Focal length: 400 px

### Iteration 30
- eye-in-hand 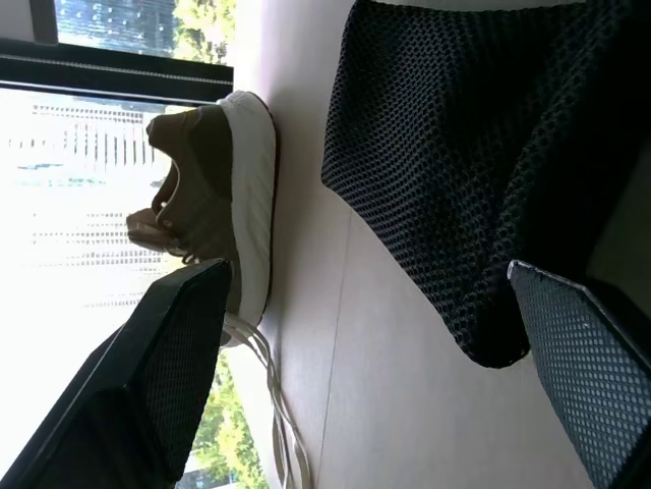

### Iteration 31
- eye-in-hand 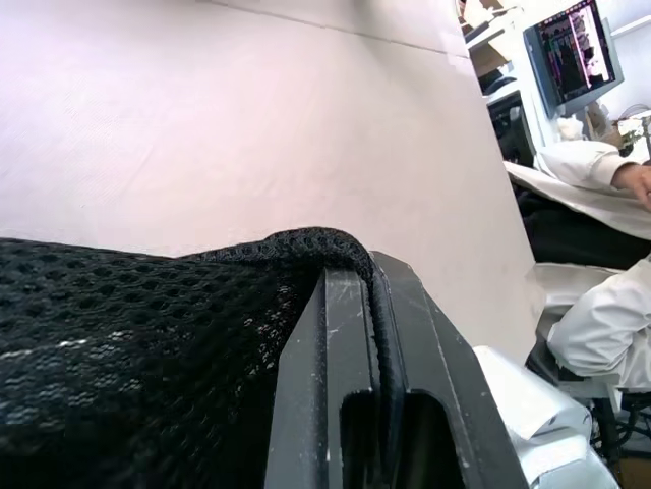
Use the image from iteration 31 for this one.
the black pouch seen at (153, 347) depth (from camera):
73 millimetres.
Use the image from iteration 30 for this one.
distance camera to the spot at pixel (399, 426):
181 millimetres.
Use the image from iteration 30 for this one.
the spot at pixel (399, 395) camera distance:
180 millimetres.
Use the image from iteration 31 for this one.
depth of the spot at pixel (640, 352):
766 millimetres.
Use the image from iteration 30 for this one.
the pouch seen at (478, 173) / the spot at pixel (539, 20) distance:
39 millimetres.
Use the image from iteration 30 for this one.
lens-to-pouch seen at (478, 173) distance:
109 millimetres.
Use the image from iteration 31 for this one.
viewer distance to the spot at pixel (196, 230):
180 millimetres.
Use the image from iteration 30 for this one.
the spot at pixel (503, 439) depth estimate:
121 millimetres.
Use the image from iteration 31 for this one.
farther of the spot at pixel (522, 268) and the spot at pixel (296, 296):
The spot at pixel (522, 268).
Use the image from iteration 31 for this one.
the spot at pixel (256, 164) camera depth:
216 millimetres.
